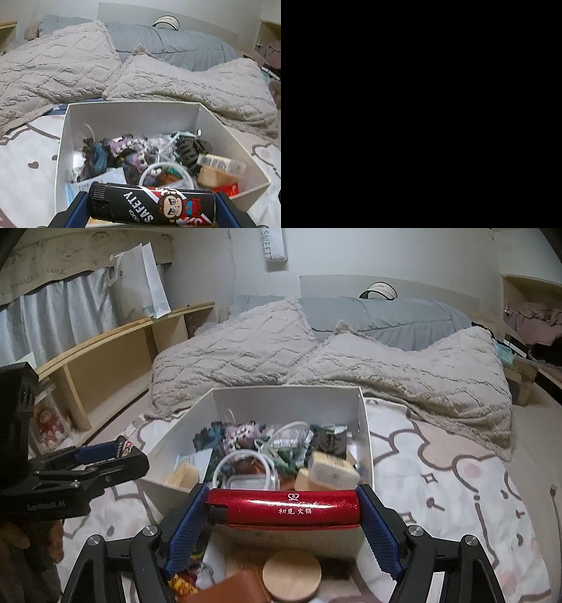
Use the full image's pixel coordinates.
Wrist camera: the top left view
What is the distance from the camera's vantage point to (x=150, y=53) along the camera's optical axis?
2.940 feet

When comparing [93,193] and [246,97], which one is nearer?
[93,193]

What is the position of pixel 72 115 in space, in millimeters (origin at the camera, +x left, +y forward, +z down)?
(140, 357, -1)

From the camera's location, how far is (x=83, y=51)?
26.56 inches

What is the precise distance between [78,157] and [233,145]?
32.3cm

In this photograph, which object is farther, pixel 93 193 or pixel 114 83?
pixel 114 83

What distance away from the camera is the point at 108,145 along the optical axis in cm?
29.8

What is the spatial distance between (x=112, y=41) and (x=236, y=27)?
112.9 centimetres

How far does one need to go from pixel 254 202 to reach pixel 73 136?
0.379 metres

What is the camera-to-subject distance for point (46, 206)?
0.826ft

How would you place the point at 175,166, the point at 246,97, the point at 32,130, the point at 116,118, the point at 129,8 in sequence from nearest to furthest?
the point at 175,166 → the point at 116,118 → the point at 32,130 → the point at 246,97 → the point at 129,8

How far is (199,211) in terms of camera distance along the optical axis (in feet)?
0.301

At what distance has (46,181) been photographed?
0.300 metres

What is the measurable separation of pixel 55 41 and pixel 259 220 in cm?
85.8

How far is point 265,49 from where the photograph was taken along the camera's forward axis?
4.236 ft

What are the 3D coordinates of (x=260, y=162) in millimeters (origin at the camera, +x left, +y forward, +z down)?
(-340, 416, 125)

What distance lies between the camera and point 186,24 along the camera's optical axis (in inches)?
47.72

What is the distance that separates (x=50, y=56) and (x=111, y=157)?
1.662ft

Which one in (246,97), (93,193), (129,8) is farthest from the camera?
(129,8)

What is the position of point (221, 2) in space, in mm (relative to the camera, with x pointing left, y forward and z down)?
(-619, 1154, -936)

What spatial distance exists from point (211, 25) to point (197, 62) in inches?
22.37

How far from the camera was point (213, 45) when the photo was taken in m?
0.994
